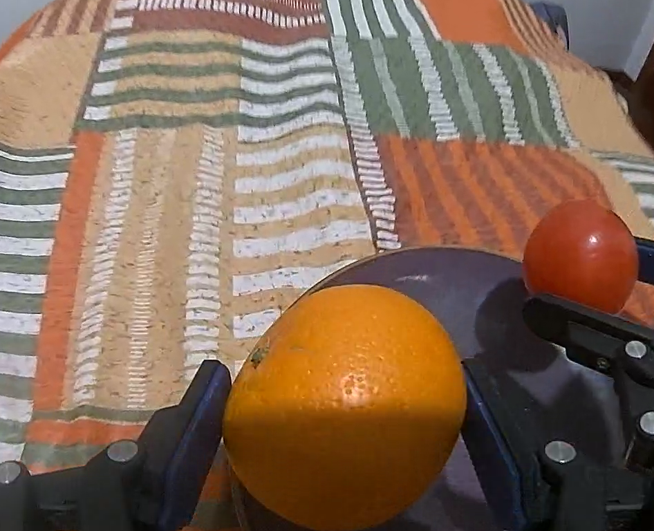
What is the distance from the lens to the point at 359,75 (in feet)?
1.030

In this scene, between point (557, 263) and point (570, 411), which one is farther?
point (570, 411)

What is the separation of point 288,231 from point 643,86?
223.8cm

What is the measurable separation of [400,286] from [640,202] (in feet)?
0.755

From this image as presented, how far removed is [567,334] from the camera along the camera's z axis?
0.123m

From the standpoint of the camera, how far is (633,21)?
53.76 inches

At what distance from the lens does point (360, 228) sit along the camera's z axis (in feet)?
0.754

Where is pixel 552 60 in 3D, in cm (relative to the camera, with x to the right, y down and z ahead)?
(25.0, -22.8, 38.6)

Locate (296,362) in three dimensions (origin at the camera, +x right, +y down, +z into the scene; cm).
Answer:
(-0.7, 2.1, 9.1)

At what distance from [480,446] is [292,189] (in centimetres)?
19.2

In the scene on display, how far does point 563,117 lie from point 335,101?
22.3cm

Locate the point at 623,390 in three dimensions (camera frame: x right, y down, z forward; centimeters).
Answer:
(8.4, 3.6, 9.6)

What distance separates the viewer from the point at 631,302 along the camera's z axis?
8.29 inches

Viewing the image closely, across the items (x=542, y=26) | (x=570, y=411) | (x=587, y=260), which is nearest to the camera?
(x=587, y=260)

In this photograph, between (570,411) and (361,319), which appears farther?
(570,411)

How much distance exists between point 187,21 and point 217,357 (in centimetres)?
28.1

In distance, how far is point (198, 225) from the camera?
229 millimetres

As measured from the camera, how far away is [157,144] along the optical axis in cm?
26.1

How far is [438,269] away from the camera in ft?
0.677

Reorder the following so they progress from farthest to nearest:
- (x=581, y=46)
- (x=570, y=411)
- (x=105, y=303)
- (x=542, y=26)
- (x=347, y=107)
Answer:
(x=581, y=46) > (x=542, y=26) > (x=347, y=107) > (x=105, y=303) > (x=570, y=411)

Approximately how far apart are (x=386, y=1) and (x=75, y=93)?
0.313m

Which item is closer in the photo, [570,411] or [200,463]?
[200,463]

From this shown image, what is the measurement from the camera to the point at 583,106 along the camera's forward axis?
0.355 m
